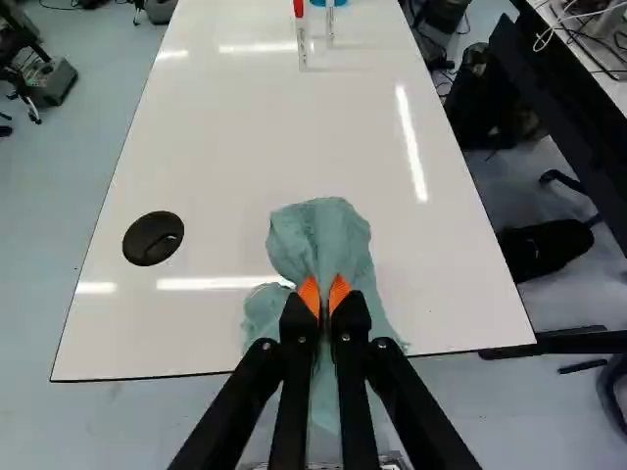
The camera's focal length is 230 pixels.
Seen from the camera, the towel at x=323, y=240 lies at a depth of 20.1 centimetres.
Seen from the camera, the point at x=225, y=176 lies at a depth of 38.3 centimetres.
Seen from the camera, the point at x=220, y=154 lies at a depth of 40.3 centimetres.
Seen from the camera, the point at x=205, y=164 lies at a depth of 39.4 centimetres.
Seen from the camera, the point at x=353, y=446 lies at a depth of 8.1 centimetres.
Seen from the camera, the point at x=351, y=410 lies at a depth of 9.2 centimetres.
